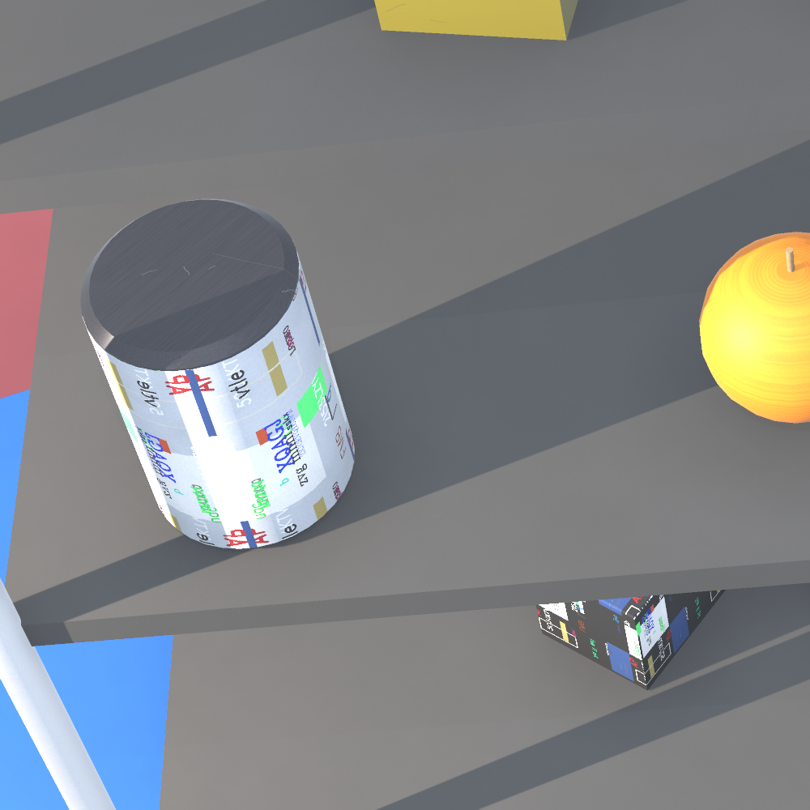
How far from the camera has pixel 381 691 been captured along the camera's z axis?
117.1 centimetres

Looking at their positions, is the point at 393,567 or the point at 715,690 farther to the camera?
the point at 715,690

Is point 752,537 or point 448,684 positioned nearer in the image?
point 752,537

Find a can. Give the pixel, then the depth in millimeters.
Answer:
(220, 372), 871 millimeters

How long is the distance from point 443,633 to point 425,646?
0.40 inches

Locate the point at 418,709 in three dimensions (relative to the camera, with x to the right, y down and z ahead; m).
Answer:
(0.006, 0.132, 1.162)

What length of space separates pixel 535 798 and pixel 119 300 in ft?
1.13

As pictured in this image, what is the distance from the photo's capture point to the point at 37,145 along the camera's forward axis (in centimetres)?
77.4

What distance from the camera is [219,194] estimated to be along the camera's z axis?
1062mm

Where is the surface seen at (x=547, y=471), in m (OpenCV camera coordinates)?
(0.050, 0.023, 0.951)

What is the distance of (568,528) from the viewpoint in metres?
0.93

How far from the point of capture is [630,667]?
3.747 feet

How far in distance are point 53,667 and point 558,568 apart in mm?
376

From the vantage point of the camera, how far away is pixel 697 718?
113.6 centimetres

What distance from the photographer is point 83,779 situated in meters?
1.02

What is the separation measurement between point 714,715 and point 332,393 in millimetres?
291

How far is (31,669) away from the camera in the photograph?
96.1cm

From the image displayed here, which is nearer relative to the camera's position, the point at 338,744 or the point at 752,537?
the point at 752,537
